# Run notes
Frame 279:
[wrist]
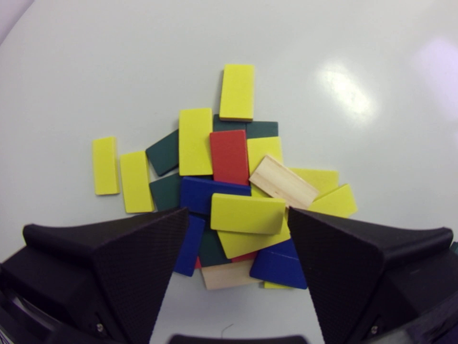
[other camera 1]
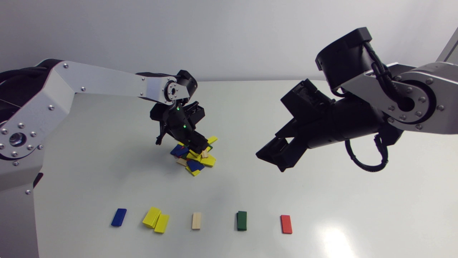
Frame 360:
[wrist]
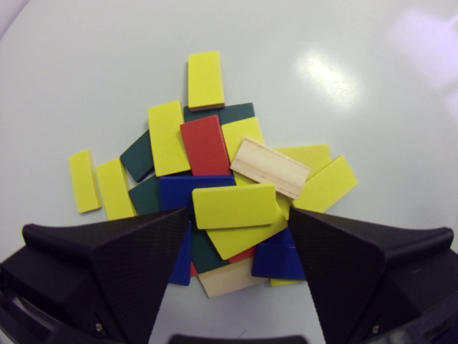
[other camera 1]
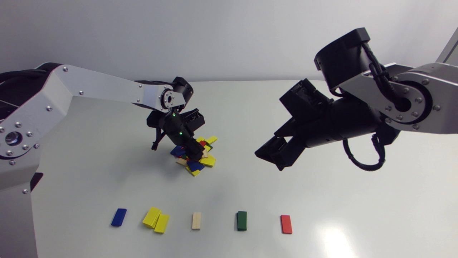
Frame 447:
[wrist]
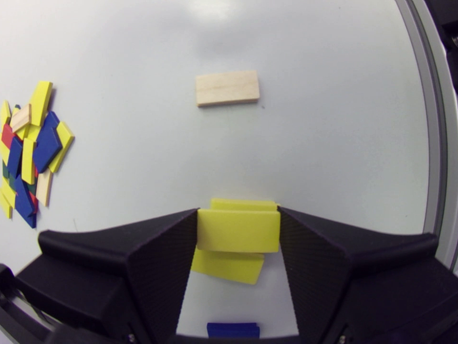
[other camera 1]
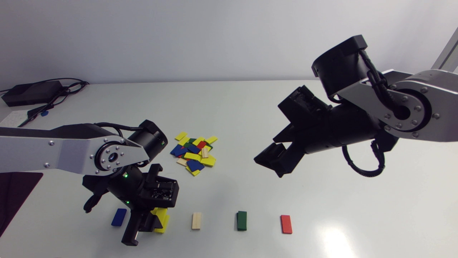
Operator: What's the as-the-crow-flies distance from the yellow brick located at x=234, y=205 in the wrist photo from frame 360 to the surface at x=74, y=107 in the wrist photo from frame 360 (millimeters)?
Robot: 146 millimetres
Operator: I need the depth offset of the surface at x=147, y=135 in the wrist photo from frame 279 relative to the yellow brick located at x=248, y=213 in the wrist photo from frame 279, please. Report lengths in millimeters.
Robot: 24 millimetres
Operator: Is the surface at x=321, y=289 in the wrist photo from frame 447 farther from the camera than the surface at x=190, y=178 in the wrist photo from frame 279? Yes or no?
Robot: No
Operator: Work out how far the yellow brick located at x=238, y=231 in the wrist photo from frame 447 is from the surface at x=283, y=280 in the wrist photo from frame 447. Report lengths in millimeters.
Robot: 57 millimetres
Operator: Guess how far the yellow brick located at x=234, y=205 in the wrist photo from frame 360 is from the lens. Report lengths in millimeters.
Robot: 109 millimetres
